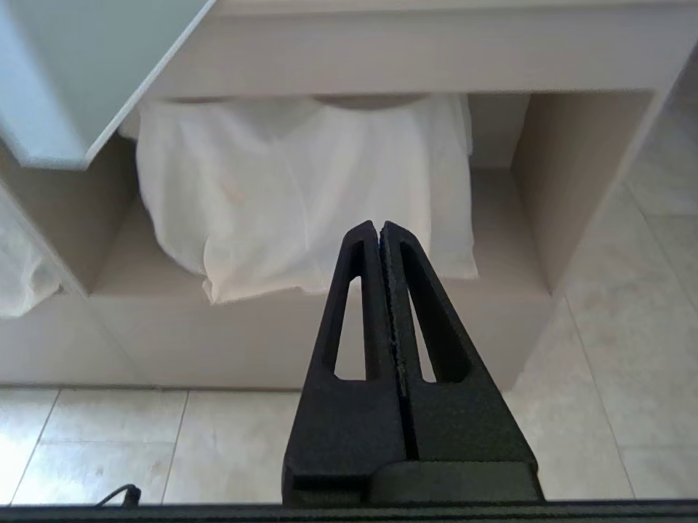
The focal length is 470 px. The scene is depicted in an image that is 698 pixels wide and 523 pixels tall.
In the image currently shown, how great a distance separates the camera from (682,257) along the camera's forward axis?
135.2 cm

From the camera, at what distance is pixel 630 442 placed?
1057 mm

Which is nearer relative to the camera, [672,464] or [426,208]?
[426,208]

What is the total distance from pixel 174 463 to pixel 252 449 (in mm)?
176

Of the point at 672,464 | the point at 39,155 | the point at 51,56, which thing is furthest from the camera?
the point at 672,464

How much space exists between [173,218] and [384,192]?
1.166ft

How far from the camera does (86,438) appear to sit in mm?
1083

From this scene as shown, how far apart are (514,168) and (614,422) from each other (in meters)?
0.63

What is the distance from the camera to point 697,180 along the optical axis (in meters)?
1.53

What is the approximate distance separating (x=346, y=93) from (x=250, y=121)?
206mm

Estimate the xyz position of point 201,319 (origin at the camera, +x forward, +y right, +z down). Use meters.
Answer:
(0.888, -0.280, 0.111)

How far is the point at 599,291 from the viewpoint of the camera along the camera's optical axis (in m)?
1.29

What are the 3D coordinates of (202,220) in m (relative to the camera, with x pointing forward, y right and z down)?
(0.790, -0.248, -0.070)

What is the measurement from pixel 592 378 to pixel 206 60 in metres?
1.11

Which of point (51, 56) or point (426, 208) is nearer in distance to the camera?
point (51, 56)

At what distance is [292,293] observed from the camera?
32.82 inches

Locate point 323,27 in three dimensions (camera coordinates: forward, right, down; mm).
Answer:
(460, -25, -230)

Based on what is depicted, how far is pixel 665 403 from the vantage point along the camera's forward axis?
1.11m

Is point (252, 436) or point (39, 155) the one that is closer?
point (39, 155)

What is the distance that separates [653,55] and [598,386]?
879 mm

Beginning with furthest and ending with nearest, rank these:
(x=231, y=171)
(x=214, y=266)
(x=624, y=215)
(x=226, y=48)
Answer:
1. (x=624, y=215)
2. (x=214, y=266)
3. (x=231, y=171)
4. (x=226, y=48)

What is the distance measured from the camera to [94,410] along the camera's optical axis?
1123 mm

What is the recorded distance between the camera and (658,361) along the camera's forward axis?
1.17m
